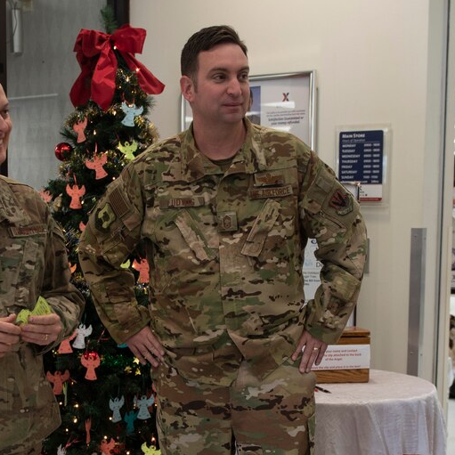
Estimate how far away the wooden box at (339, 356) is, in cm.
258.8
